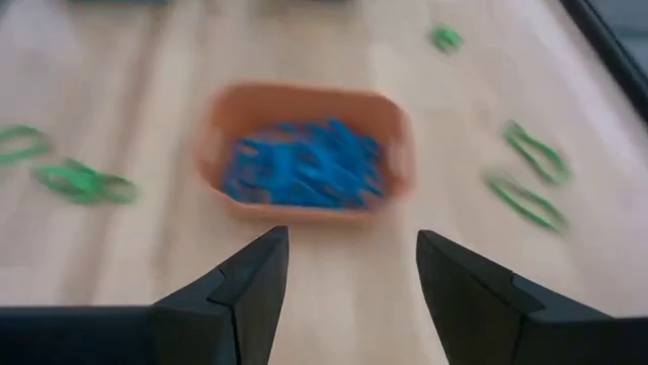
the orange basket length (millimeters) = 158
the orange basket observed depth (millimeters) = 278
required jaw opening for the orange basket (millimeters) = 109
